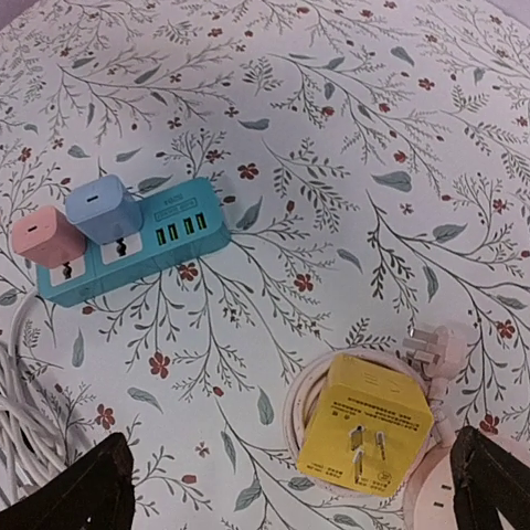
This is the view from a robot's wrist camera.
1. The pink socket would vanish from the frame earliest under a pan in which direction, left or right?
right
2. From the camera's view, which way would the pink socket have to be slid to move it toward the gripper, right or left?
right
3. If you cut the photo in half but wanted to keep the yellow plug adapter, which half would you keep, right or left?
right
